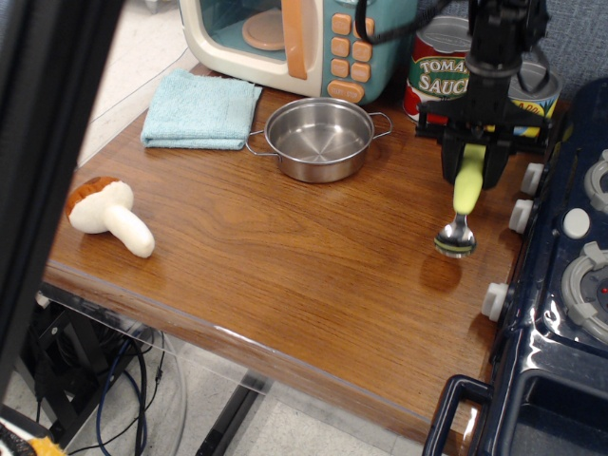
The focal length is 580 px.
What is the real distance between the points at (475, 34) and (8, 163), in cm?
34.0
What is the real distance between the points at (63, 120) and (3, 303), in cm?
5.9
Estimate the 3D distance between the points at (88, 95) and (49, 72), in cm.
1.4
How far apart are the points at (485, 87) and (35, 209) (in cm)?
34.6
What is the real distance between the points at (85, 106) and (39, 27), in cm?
2.4
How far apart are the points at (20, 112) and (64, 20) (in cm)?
2.7
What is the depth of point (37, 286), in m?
0.181
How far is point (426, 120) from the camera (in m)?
0.470
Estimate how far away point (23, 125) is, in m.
0.155
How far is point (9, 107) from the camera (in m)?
0.158
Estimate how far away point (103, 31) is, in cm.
16.1
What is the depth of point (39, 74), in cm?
15.2
